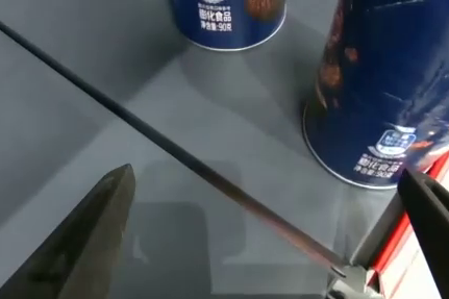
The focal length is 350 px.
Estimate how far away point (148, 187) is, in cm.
16.5
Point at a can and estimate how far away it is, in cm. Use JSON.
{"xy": [226, 25], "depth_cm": 18.2}
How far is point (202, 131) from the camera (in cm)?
17.6
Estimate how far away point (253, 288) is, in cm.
14.6
